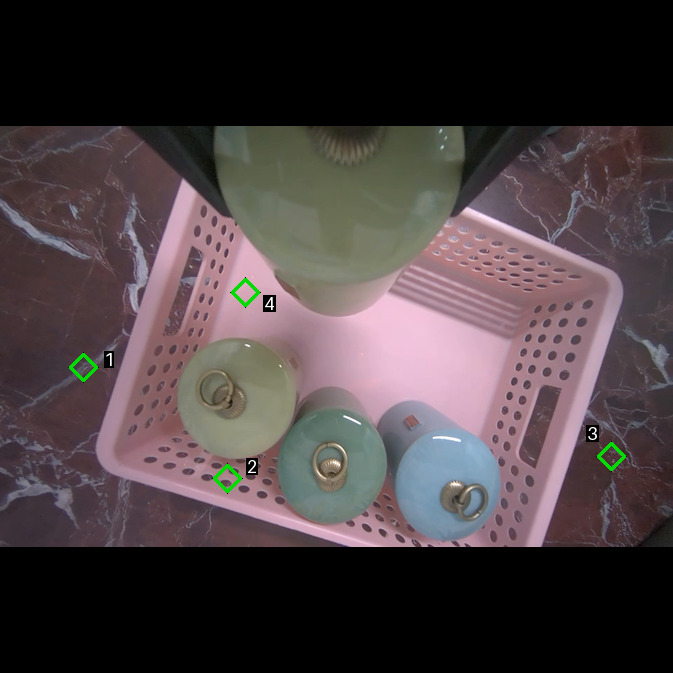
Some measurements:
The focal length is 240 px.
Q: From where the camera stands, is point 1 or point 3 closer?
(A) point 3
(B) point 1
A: B
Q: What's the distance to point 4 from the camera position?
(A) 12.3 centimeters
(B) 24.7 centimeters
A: B
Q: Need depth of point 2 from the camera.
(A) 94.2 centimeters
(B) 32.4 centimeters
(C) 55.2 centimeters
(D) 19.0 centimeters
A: D
